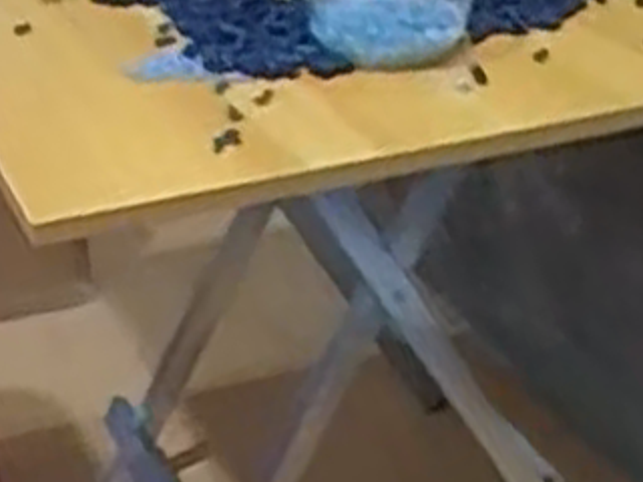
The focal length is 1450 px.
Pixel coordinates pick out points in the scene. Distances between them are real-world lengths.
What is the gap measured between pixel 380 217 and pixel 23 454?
1.630 feet

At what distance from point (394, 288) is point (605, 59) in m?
0.279

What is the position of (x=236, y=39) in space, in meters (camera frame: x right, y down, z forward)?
(-0.061, -0.144, 1.030)

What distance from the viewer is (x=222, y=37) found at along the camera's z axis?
1032 millimetres

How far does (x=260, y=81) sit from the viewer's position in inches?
37.15

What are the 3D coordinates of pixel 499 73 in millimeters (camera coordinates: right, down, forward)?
(119, -113, 980)

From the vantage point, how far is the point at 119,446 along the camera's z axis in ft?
4.575

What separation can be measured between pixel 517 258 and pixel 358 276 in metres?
0.143

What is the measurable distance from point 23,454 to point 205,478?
0.183 meters

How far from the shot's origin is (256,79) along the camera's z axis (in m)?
0.948

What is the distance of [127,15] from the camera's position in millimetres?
1147

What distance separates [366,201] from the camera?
44.26 inches

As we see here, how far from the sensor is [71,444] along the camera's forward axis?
142.4 centimetres

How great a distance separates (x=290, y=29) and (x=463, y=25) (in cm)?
12.4

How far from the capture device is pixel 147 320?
6.388 ft

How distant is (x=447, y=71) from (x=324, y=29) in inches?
3.56

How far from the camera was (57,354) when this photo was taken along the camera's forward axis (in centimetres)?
170.9

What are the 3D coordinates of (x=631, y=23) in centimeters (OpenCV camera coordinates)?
(22.1, -15.6, 104.4)
